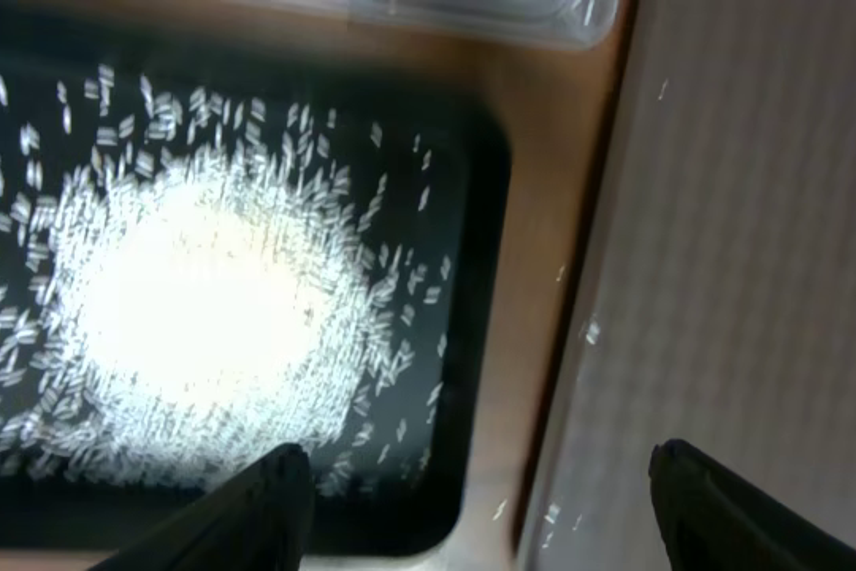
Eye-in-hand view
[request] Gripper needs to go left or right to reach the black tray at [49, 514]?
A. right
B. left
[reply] B
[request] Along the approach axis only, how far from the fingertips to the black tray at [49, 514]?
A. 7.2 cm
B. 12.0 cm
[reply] A
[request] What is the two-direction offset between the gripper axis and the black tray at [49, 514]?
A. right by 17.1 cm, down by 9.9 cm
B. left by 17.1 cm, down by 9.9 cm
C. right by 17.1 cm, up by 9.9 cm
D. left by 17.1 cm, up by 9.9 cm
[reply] B
